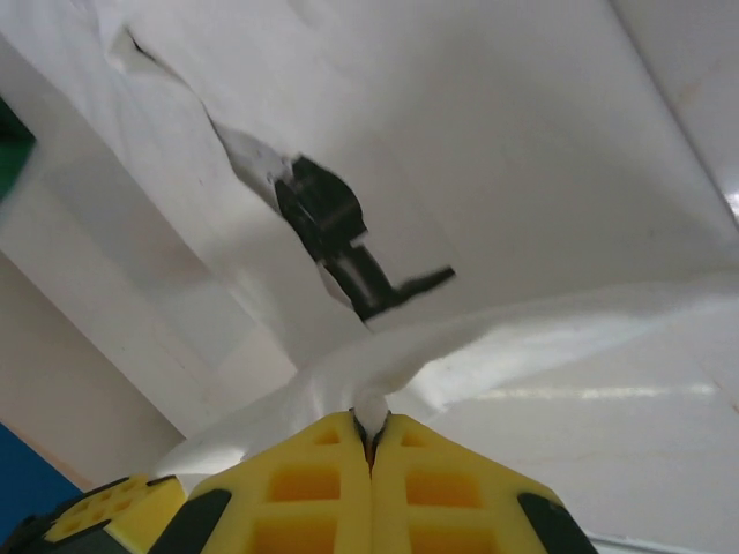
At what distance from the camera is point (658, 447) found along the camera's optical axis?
23.1 centimetres

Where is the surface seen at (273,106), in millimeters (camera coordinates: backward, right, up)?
(-219, -46, 82)

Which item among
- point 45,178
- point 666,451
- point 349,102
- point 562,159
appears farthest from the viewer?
point 45,178

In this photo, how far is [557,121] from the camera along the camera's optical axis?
0.528ft

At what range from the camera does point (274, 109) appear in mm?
219

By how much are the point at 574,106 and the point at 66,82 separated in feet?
0.995

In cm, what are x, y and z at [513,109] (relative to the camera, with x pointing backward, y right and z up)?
(-16.5, 5.3, 6.2)

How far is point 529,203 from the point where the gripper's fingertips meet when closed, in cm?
12.8

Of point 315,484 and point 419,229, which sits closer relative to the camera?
point 315,484

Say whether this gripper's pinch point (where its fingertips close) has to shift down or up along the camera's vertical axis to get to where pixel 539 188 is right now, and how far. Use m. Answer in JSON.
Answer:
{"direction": "up", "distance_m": 0.069}

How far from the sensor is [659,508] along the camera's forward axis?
0.849ft

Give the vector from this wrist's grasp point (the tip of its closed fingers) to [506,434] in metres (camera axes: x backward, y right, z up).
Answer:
(-0.193, 0.087, -0.066)

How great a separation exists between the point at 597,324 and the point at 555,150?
0.078 meters

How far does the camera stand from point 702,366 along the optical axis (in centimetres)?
19.0

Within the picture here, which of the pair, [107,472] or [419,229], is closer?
[419,229]

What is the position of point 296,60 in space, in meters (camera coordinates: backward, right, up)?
(-0.197, -0.031, 0.095)

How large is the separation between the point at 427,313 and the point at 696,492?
0.169 metres

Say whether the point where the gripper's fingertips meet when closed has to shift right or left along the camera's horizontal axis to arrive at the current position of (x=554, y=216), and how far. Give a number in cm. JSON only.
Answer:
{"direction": "right", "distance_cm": 7.4}

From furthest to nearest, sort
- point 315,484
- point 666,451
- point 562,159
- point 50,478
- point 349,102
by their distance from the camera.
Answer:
point 50,478 > point 666,451 > point 349,102 > point 562,159 > point 315,484

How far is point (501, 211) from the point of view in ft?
0.633

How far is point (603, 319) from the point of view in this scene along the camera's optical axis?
7.50 inches

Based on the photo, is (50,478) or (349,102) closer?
(349,102)

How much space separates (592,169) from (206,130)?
0.647 ft

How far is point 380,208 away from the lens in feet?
0.735

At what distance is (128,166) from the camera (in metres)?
0.310

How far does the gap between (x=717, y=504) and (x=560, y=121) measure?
22.2 centimetres
